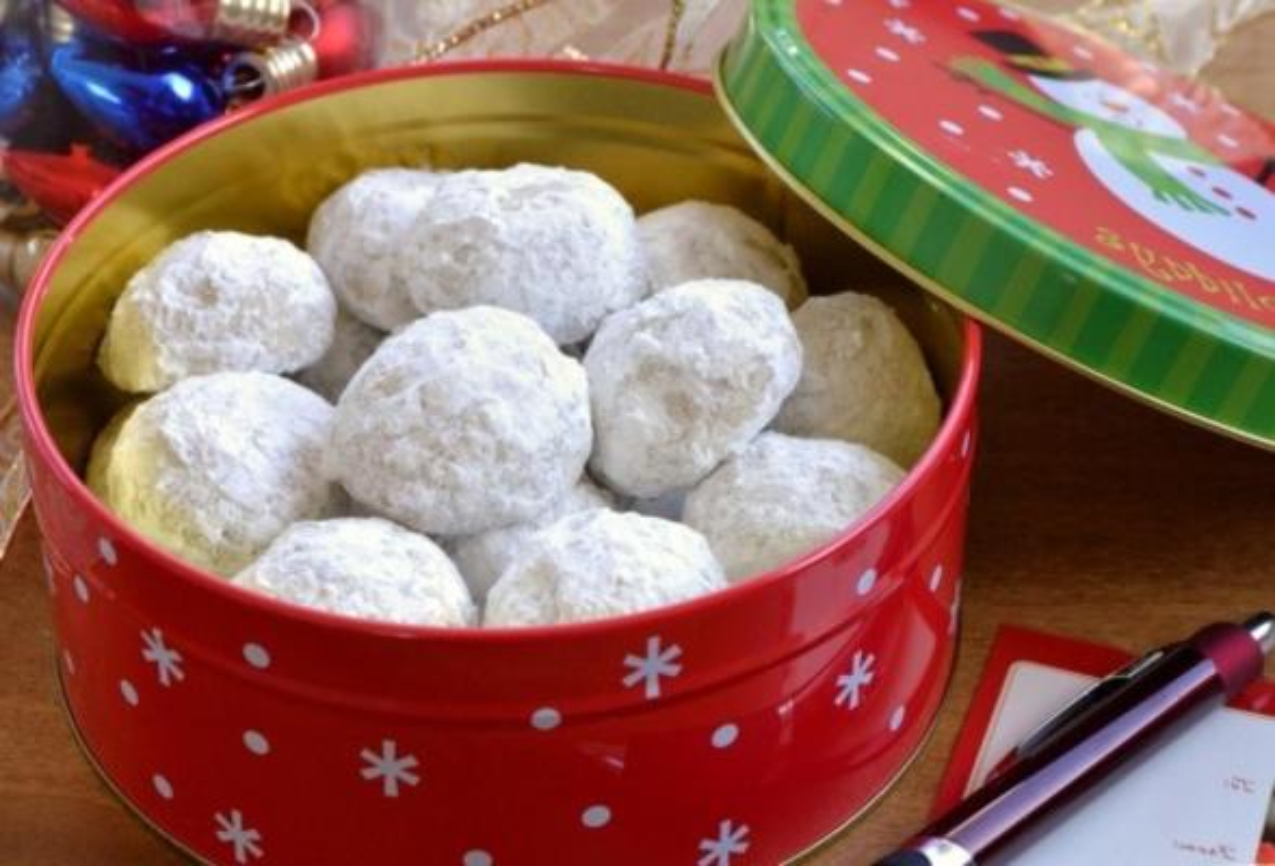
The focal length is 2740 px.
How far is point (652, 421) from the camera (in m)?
0.42
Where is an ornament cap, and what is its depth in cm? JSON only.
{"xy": [271, 70], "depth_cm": 50.4}
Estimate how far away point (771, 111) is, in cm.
45.0
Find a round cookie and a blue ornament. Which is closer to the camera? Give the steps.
Round cookie: at (464, 423), depth ≈ 40.5 cm
Blue ornament: at (137, 94), depth ≈ 49.1 cm
Compare the depths: 40.5 < 49.1
Answer: round cookie
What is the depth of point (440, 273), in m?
0.44
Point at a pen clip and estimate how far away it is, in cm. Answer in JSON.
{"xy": [1083, 704], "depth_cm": 43.5}
